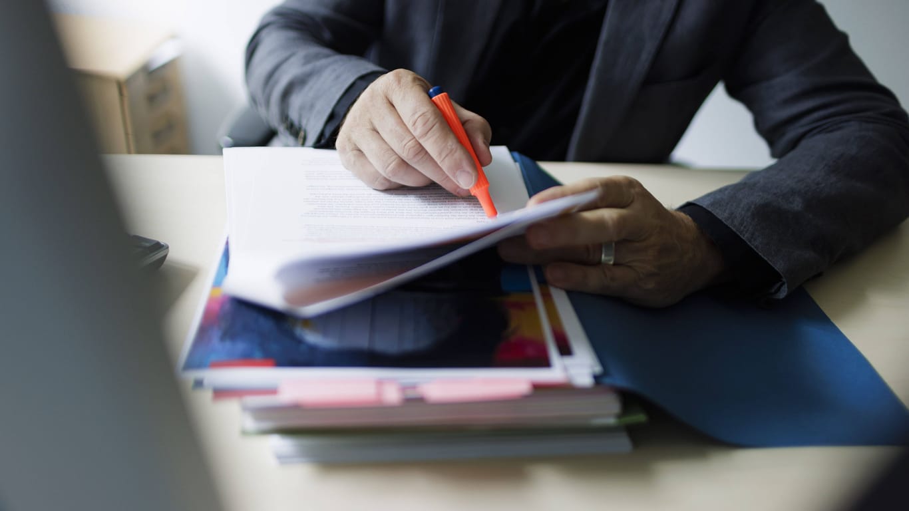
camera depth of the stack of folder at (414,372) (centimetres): 35.4
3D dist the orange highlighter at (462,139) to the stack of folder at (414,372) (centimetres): 21.7
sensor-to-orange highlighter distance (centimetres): 50.8
